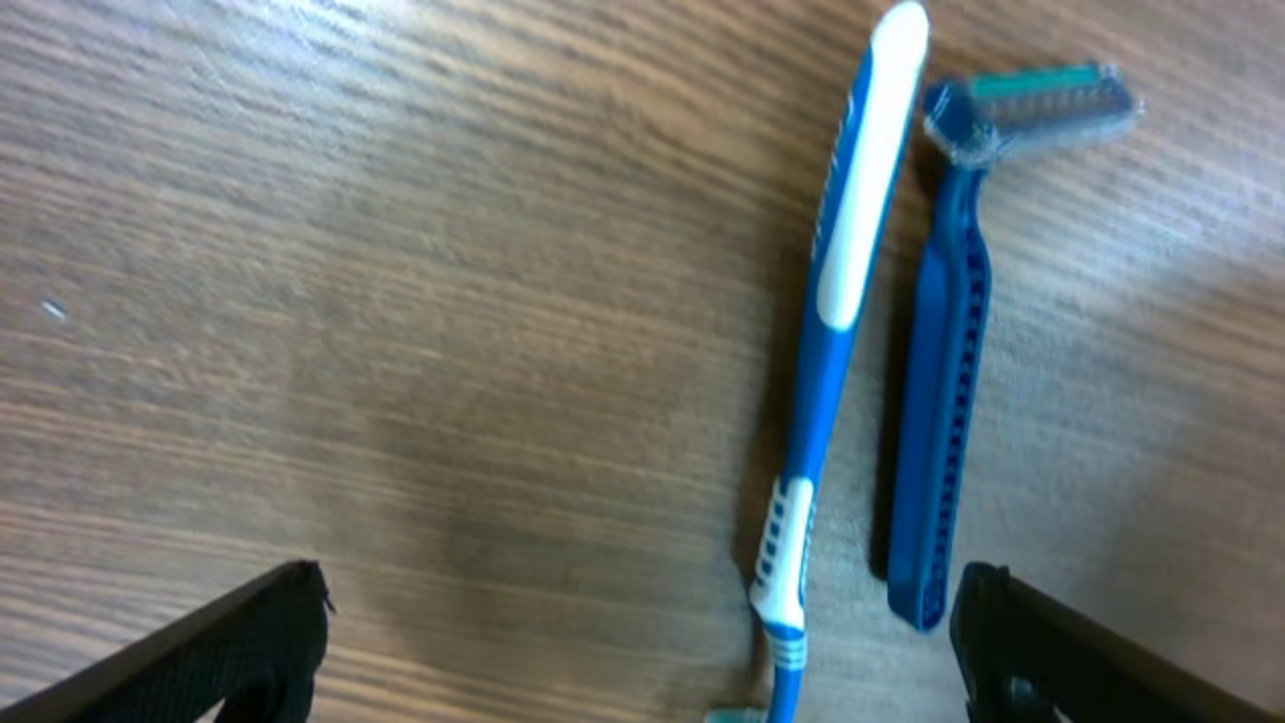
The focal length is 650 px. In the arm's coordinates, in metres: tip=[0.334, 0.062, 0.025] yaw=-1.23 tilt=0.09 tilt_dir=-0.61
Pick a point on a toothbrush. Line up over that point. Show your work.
Toothbrush: pixel (880, 101)
Going straight down, the gripper lands at: (624, 456)
Gap right in the image ~ 0.037 m
Gap up in the image ~ 0.066 m
Image right, in the arm's axes = (cos(yaw), sin(yaw)) = (cos(-1.23), sin(-1.23)) = (0.334, -0.942)
Image up, in the arm's axes = (-sin(yaw), cos(yaw)) = (0.942, 0.334)
Move = gap right * image right + gap up * image up = 0.037 * (0.334, -0.942) + 0.066 * (0.942, 0.334) = (0.075, -0.013) m
Goal = tip + move = (0.334, 0.062) + (0.075, -0.013) = (0.409, 0.049) m
Length of the move = sqrt(0.075**2 + (-0.013)**2) = 0.076 m
Lined up to begin with (within 0.02 m)? 0.076 >= 0.02, so no
